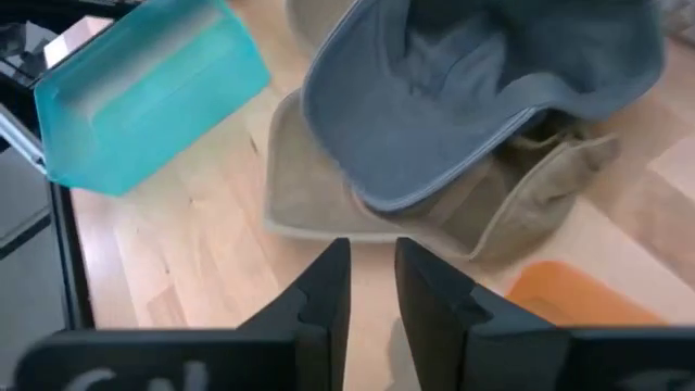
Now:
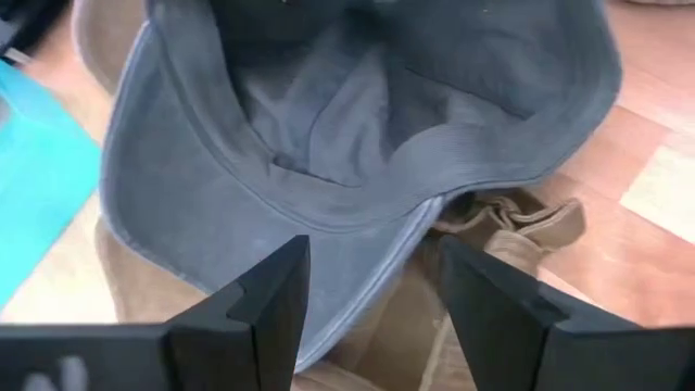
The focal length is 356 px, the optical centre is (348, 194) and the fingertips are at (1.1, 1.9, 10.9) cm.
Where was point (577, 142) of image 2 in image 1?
[622, 104]
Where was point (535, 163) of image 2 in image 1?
[595, 108]
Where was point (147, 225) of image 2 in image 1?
[323, 111]
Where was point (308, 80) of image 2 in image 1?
[454, 40]
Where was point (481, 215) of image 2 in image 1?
[551, 139]
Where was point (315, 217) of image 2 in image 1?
[440, 122]
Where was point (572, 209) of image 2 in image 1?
[615, 140]
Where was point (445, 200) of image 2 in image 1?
[537, 110]
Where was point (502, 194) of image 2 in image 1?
[569, 128]
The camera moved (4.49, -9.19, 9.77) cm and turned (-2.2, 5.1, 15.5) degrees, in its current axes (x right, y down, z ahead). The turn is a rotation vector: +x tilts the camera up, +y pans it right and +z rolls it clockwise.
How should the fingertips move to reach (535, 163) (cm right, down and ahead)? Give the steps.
Same point in image 1: (595, 108)
Lens distortion: small
Without the rotation = (595, 108) rotated by (2.2, -5.1, -15.5) degrees = (522, 42)
Disparity in y = 42 − 163 = -121 px
Pixels from centre = 42 − 194 = -152 px
Depth = (focal length × move down − pixels from centre × move ahead) / disparity = (356 × (-9.19) − (-152) × 9.77) / (-121) = (-3271.64 − (-1485.04)) / (-121) = -1786.6 / (-121) = 14.8 cm
Right of the camera = (x − centre x) × depth / focal length = (535 − 348) × 14.8 / 356 = 7.8 cm
Down from the camera = (y − centre y) × depth / focal length = (163 − 194) × 14.8 / 356 = -1.3 cm
From the fingertips = (right, down, depth) − fingertips = (7.8, -1.3, 14.8) − (1.1, 1.9, 10.9) = (6.7, -3.2, 3.9) cm
Would closing now pinch that exact spot? no
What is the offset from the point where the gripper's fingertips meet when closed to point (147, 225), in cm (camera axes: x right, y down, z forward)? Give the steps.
Same point in image 1: (323, 111)
Lens distortion: small
Without the rotation = (323, 111) rotated by (2.2, -5.1, -15.5) degrees = (267, 110)
Disparity in x = 267 − 147 = 120 px
Pixels from centre = 267 − 348 = -81 px
Depth = (focal length × move right − pixels from centre × move ahead) / disparity = (356 × 4.49 − (-81) × 9.77) / 120 = (1598.44 − (-791.37)) / 120 = 2389.81 / 120 = 19.9 cm
Right of the camera ≈ -11.4 cm
Down from the camera ≈ 1.7 cm
From the fingertips = (right, down, depth) − fingertips = (-11.4, 1.7, 19.9) − (1.1, 1.9, 10.9) = (-12.5, -0.2, 9.0) cm
Would closing now pinch that exact spot? no
